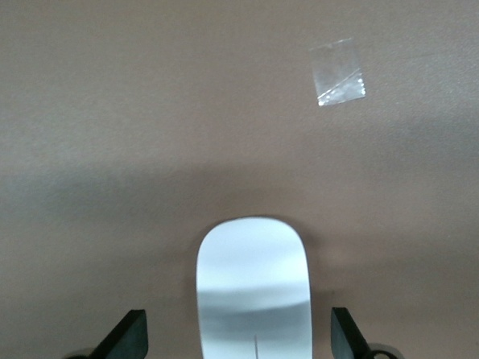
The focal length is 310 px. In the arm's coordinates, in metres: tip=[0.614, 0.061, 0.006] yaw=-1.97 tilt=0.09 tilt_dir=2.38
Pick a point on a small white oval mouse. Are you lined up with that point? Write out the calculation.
Small white oval mouse: at (253, 278)
Going straight down, the gripper lands at: (240, 314)
Offset right in the picture ≈ 0.007 m
Offset up in the picture ≈ 0.019 m
Picture right, in the arm's axes = (cos(yaw), sin(yaw)) = (cos(-1.97), sin(-1.97)) = (-0.389, -0.921)
Picture up, in the arm's axes = (-sin(yaw), cos(yaw)) = (0.921, -0.389)
Move = offset right × picture right + offset up × picture up = 0.007 × (-0.389, -0.921) + 0.019 × (0.921, -0.389) = (0.015, -0.014) m
New position = tip + move = (0.614, 0.061) + (0.015, -0.014) = (0.629, 0.047) m
Distance to move = √(0.015² + (-0.014)²) = 0.021 m
Lined up (within 0.02 m)? 0.021 ≥ 0.02, so no
